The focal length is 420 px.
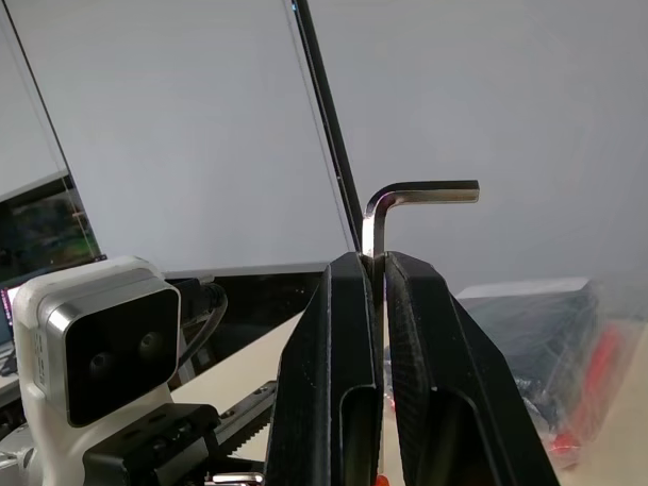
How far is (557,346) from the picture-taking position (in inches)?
15.22

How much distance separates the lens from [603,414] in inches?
14.49

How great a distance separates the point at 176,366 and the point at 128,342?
0.03 metres

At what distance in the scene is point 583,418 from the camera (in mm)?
348

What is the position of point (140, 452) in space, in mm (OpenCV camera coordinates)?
(-57, 65, 128)

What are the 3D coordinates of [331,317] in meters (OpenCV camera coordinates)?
(0.001, 0.012, 0.069)

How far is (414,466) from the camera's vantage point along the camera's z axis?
70mm

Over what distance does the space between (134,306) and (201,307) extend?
0.04 meters

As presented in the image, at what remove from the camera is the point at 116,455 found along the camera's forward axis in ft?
0.42

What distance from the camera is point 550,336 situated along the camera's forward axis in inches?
15.78

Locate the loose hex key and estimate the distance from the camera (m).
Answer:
[420,193], 0.102 m

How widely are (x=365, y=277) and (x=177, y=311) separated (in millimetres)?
96

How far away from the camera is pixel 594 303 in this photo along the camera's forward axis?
0.47 meters

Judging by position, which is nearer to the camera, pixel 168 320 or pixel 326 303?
pixel 326 303

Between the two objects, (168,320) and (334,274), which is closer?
(334,274)

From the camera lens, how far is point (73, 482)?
134mm

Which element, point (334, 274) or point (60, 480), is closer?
point (334, 274)

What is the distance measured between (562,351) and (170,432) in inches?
14.15
